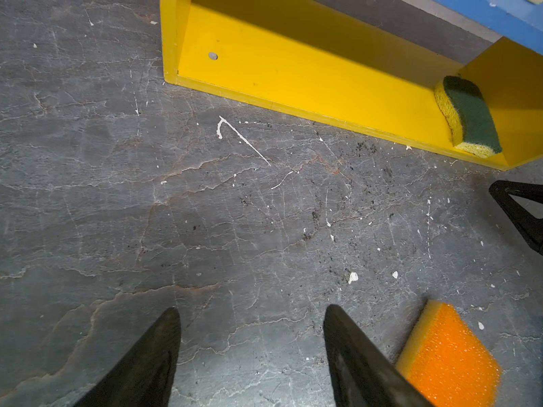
If the gripper always grabs whichever remaining object is closest to the camera, would it grab the orange sponge near (447, 363) later than the green sponge near (458, 96)?
no
Would the green sponge near (458, 96) need a longer hook than the orange sponge near (447, 363) to pull it in to the camera?
yes
If the photo were rotated 90 degrees clockwise, which would be further left: the orange sponge near (447, 363) or the green sponge near (458, 96)?
the orange sponge
Reading the photo left to right like a line of English text, do you come to the green sponge near (458, 96) after or before the photo's centre?
after
